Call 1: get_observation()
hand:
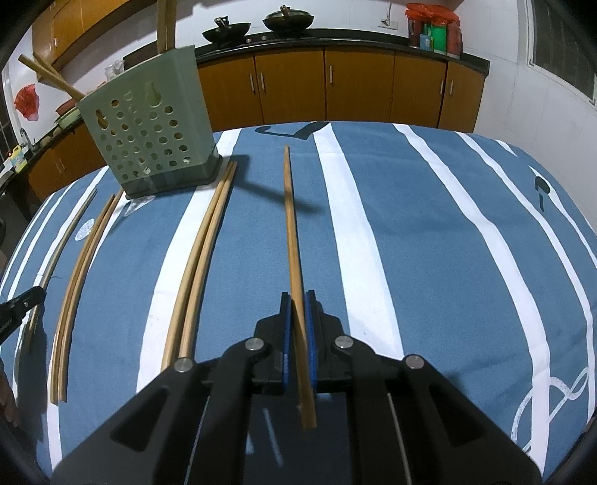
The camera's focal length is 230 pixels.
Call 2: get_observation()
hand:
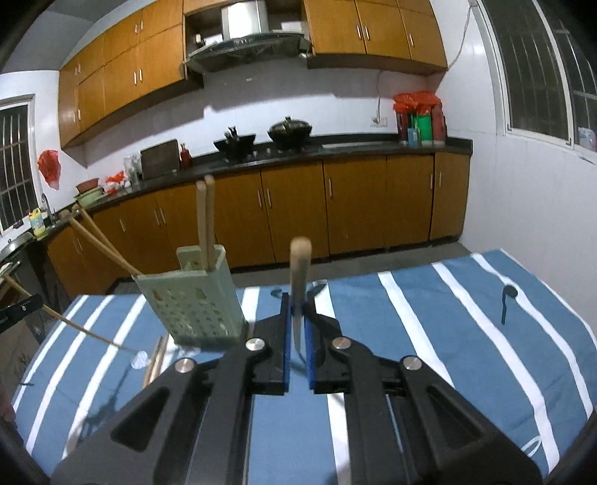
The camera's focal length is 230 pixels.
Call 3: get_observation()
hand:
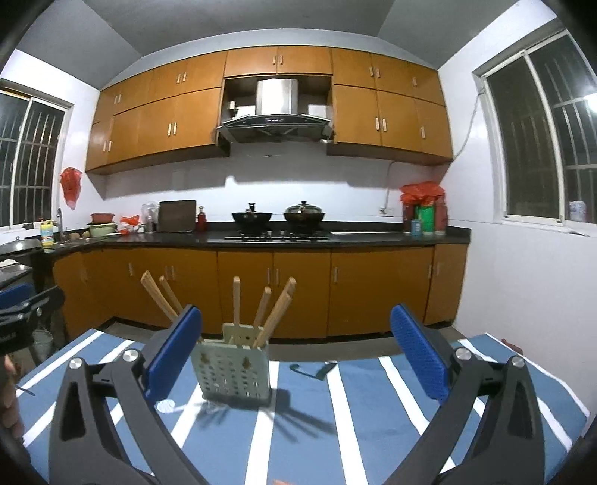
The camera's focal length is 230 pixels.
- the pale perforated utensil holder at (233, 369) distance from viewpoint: 32 centimeters
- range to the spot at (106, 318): 144 centimeters
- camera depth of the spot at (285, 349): 151 centimeters
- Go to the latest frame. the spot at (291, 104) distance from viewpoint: 159 centimeters
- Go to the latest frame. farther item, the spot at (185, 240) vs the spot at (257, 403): the spot at (185, 240)
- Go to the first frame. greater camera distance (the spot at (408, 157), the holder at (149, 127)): the spot at (408, 157)
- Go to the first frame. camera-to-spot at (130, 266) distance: 16 centimeters
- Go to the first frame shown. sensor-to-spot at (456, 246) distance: 15 centimeters
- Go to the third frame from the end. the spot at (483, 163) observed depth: 24 centimeters
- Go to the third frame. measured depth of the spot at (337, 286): 151 centimeters
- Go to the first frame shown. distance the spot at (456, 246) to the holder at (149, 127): 29 centimeters
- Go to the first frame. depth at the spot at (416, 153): 24 centimeters
